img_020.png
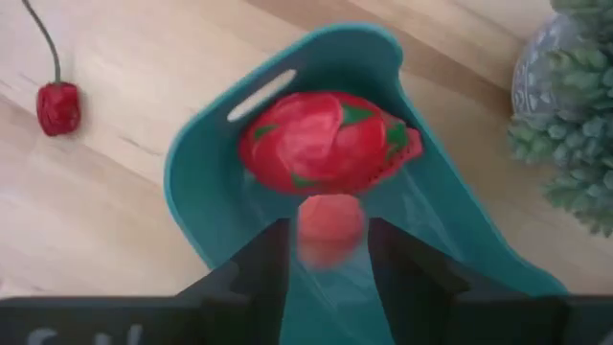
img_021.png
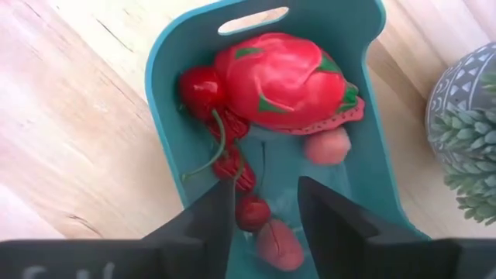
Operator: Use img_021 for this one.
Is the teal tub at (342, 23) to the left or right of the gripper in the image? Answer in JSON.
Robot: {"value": "right"}
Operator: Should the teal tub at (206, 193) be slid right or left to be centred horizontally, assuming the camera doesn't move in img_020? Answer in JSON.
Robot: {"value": "right"}
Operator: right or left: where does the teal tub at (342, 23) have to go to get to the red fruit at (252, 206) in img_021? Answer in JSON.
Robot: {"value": "left"}
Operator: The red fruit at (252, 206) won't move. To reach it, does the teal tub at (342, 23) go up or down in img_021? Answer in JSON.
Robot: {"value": "down"}
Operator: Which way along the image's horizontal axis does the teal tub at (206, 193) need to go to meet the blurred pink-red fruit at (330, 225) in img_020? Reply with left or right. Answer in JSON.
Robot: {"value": "right"}
